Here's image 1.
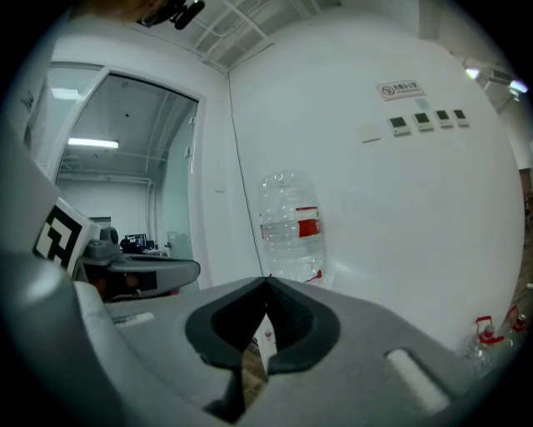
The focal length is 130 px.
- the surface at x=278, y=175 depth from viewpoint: 0.468 meters.
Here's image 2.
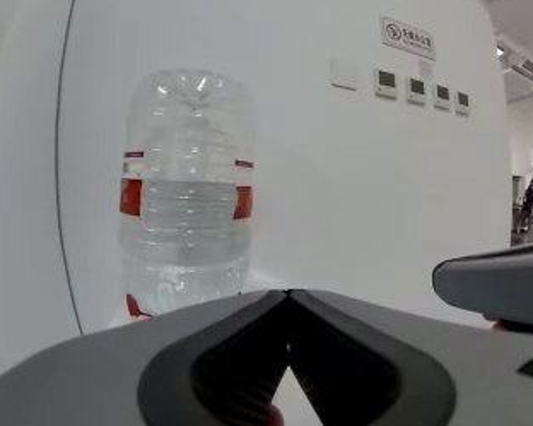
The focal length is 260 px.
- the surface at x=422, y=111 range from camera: 0.773 meters.
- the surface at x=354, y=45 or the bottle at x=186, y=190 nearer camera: The bottle at x=186, y=190.
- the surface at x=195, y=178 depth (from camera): 0.399 meters.
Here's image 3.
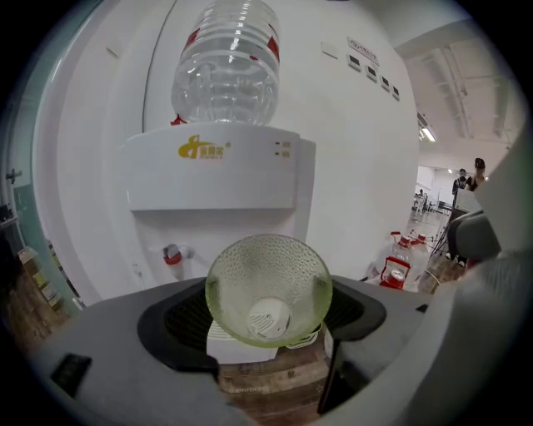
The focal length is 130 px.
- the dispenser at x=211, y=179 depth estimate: 0.142 meters.
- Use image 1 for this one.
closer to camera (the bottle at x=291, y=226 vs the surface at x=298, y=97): The bottle at x=291, y=226.
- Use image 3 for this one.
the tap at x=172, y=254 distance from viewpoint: 0.147 meters.
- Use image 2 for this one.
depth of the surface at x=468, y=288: 0.120 meters.
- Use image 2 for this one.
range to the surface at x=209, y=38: 0.584 meters.
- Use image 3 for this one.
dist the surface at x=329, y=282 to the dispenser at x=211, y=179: 0.156 meters.
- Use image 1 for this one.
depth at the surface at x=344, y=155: 0.508 meters.
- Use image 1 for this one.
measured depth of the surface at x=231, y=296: 0.070 meters.
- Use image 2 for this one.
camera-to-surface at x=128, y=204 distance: 0.404 meters.
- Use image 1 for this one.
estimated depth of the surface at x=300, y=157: 0.641 meters.
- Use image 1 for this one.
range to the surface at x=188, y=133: 0.927 meters.
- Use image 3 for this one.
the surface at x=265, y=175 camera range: 0.154 meters.
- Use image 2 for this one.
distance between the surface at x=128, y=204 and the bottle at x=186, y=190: 0.105 meters.
